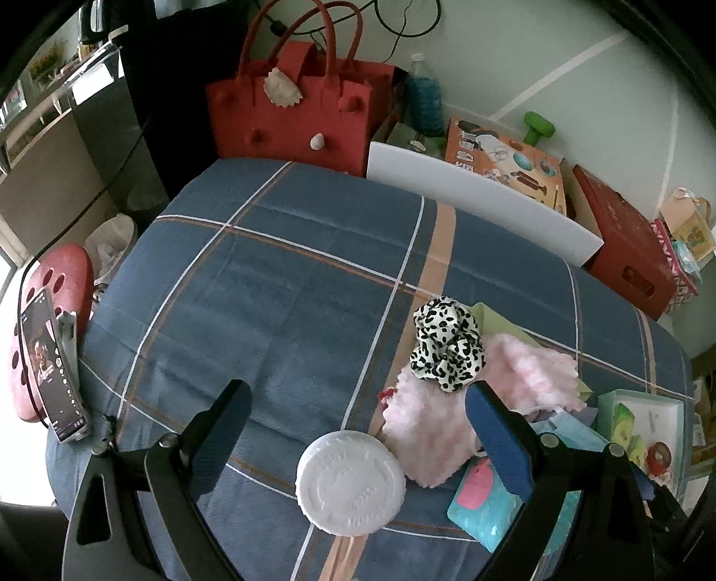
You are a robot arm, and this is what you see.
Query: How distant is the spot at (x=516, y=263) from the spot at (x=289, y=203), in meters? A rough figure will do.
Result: Around 0.29 m
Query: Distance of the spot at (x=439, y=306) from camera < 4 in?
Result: No
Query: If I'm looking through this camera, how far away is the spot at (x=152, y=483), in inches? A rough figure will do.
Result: Around 2 in
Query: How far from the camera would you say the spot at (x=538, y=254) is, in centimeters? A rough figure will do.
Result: Around 32 cm
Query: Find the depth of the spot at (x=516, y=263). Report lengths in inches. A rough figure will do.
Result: Around 12 in
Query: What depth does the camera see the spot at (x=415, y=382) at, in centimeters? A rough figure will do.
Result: Around 19 cm
